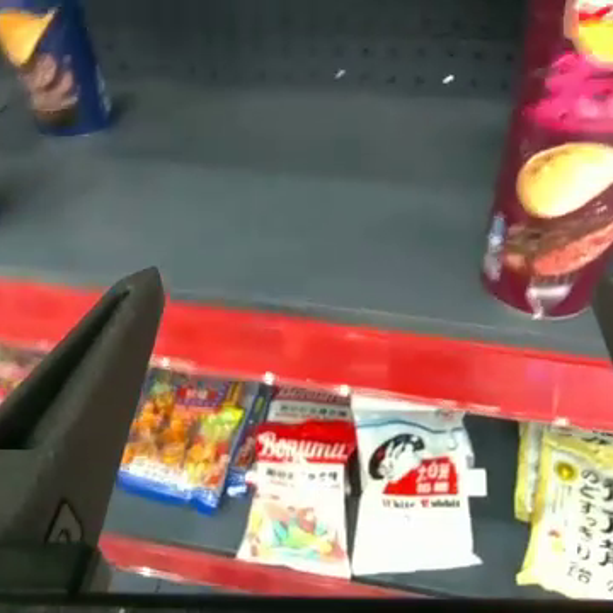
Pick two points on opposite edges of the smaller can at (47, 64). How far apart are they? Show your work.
Real size ~ 5.8 cm
Endpoints: (18, 74), (93, 50)
Size in the image = sqrt((93 - 18)**2 + (74 - 50)**2) = 79 px
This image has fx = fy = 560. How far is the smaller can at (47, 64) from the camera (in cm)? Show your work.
Distance from the camera = focal length * real size / size in the image = 560 * 5.8 / 79 = 41.1 cm
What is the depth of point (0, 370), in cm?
78.2
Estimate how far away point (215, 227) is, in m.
0.37
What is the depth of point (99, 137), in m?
0.47
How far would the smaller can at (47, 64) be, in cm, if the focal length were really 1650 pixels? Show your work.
Distance from the camera = focal length * real size / size in the image = 1650 * 5.8 / 79 = 121.1 cm
